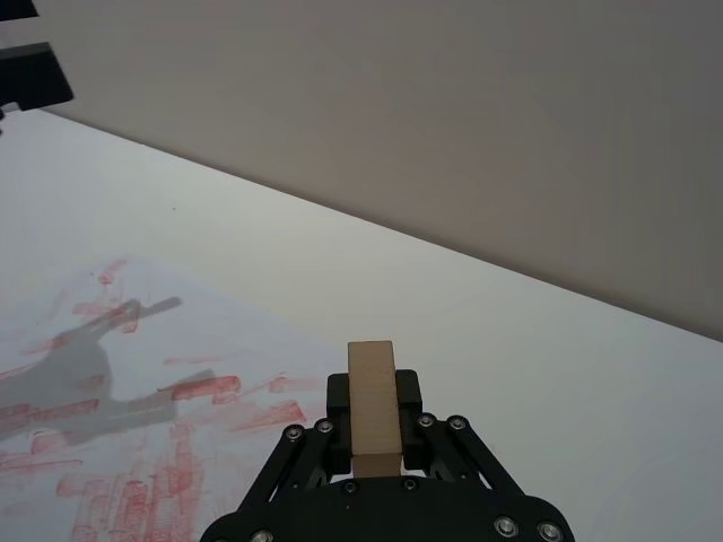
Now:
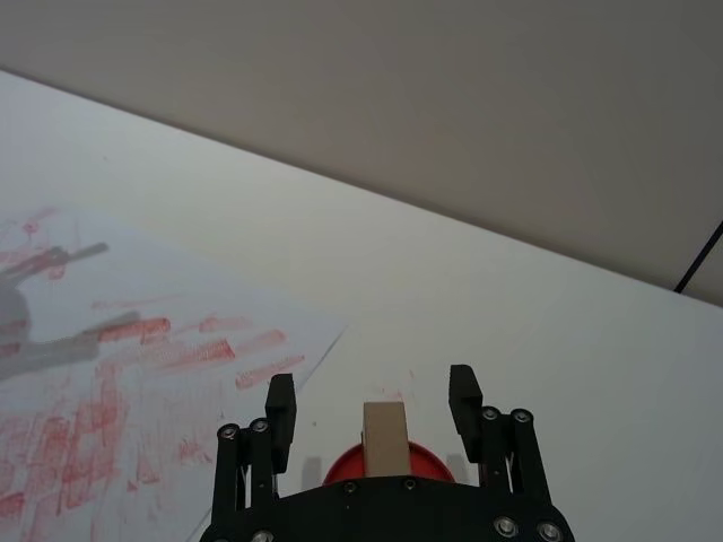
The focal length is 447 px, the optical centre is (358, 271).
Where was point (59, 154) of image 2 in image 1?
[131, 205]
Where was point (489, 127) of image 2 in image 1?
[560, 182]
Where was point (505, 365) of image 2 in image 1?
[586, 435]
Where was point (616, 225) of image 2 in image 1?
[700, 283]
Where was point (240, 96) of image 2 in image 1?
[302, 149]
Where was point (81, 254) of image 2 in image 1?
[154, 307]
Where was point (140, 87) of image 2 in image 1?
[205, 139]
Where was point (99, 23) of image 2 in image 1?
[172, 82]
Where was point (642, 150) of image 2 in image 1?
out of view
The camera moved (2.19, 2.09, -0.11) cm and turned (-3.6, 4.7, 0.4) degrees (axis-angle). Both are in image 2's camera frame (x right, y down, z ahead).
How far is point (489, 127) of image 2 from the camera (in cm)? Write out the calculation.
Match in image 1: (560, 182)
Lens distortion: small
Without the rotation = (560, 182) rotated by (3.6, -4.7, -0.4) degrees = (519, 155)
Shift in x = 519 - 489 = 30 px
Pixels from centre = 519 - 358 = 161 px
Depth = (focal length · move right - pixels from centre · move ahead) / shift = (447 · 2.19 - 161 · (-0.11)) / 30 = (978.93 - (-17.71)) / 30 = 996.64 / 30 = 33.2 cm
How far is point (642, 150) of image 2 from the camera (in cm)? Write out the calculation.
Match in image 1: out of view, so can't triangulate
Depth ≈ 28.5 cm
